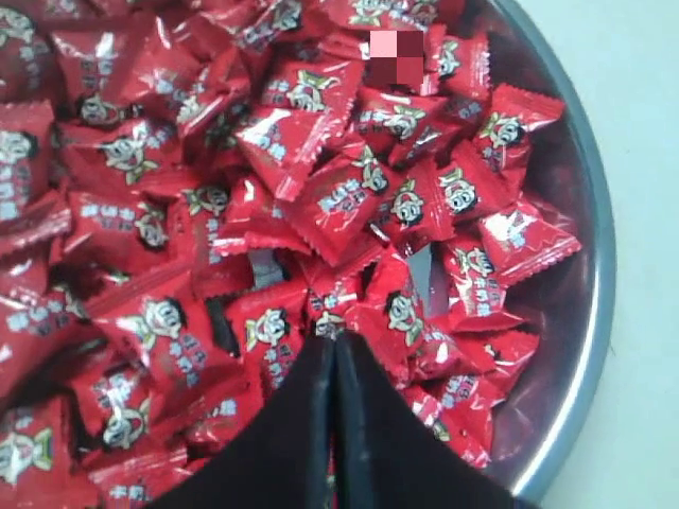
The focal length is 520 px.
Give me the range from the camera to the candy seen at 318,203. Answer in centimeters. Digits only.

16.1

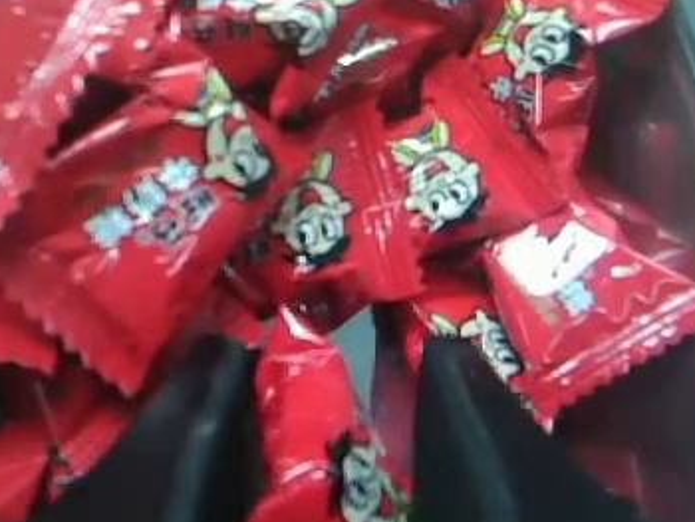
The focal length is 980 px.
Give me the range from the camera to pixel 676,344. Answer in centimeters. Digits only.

15.1

